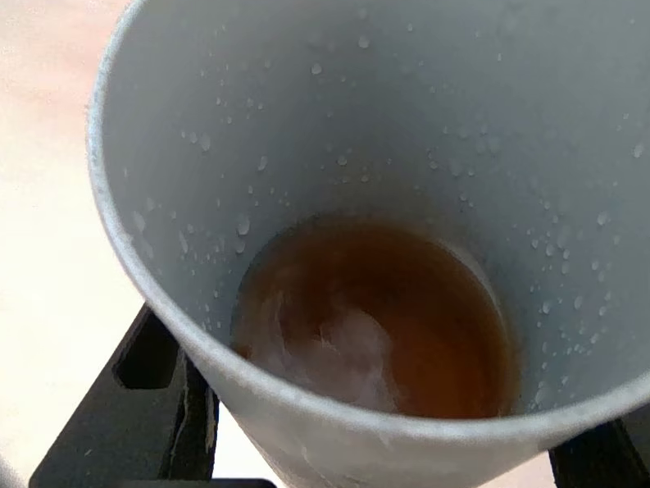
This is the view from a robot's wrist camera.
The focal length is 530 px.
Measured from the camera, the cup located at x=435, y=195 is 10.9cm away.
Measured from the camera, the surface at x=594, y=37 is 7.2cm away.
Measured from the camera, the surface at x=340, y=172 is 11.0cm away.
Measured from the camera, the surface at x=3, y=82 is 48.3cm away.
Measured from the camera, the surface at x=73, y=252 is 36.8cm away.
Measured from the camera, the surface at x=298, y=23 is 8.2cm away.
